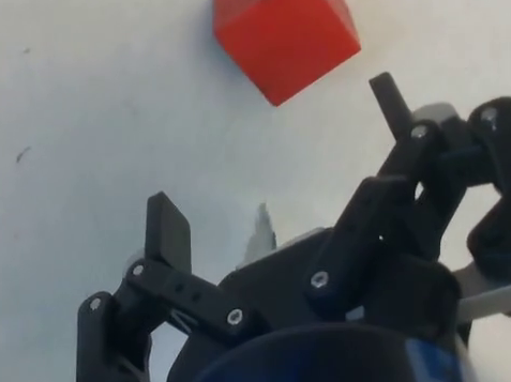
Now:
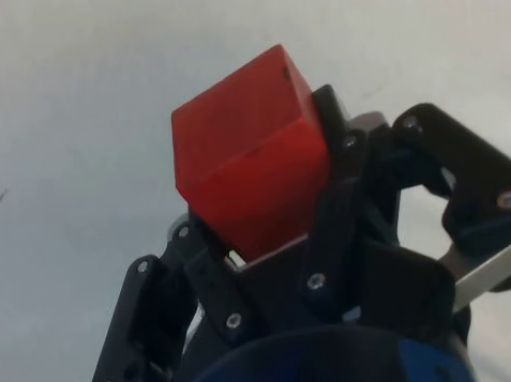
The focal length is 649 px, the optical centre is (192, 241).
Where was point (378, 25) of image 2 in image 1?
out of view
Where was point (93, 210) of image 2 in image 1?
[134, 192]
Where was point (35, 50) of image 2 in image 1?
out of view
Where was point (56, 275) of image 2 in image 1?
[66, 271]
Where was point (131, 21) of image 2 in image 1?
out of view
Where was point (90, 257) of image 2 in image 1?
[115, 253]
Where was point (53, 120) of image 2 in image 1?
[111, 61]
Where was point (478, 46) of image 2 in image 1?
out of view
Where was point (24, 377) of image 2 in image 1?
out of view
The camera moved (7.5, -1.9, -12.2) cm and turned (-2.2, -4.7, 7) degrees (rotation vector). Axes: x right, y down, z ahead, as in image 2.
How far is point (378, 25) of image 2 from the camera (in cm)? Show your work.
In image 1: out of view, so can't triangulate
Depth by eye ≈ 42.5 cm
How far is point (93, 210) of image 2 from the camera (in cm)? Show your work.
In image 1: (134, 192)
Lens distortion: small
With the camera's turn undone = (134, 192) rotated by (2.2, 4.7, -7) degrees = (180, 171)
Disparity in x = 180 - 93 = 87 px
Pixels from centre = 180 - 192 = -12 px
Depth = (focal length · move right - pixels from centre · move ahead) / disparity = (649 · 7.5 - (-12) · (-12.2)) / 87 = (4867.5 - 146.4) / 87 = 4721.1 / 87 = 54.3 cm
